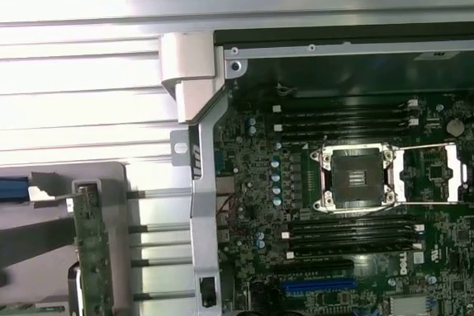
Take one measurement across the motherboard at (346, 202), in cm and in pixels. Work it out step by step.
Real size ≈ 24.0 cm
Opposite edges: (346, 101), (346, 313)
Apparent size = 313 − 101 = 212 px
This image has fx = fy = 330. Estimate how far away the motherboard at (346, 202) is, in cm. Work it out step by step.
Distance from the camera = focal length × real size ÷ apparent size = 330 × 24.0 ÷ 212 = 37.4 cm
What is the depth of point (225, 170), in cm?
35.7
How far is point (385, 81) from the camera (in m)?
0.304
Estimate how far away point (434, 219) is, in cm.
36.7
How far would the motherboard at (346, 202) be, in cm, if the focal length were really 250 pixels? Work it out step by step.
Distance from the camera = focal length × real size ÷ apparent size = 250 × 24.0 ÷ 212 = 28.3 cm
